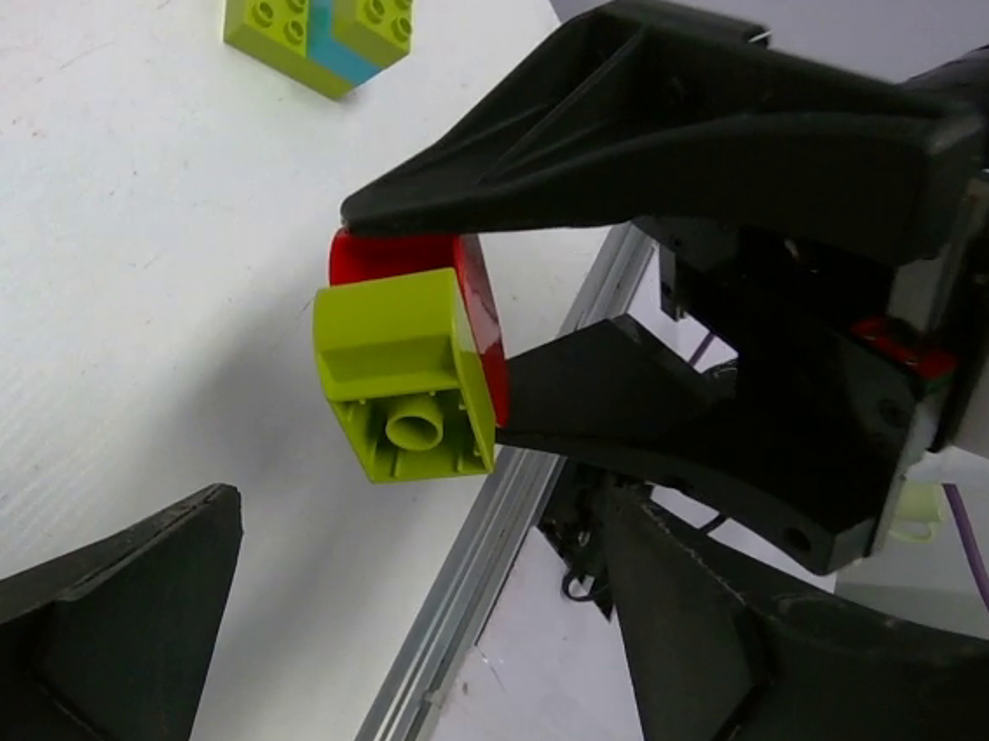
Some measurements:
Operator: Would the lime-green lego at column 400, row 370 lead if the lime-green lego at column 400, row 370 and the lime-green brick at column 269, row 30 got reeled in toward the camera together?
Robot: yes
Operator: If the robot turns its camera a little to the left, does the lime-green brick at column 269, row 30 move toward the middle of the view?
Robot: yes
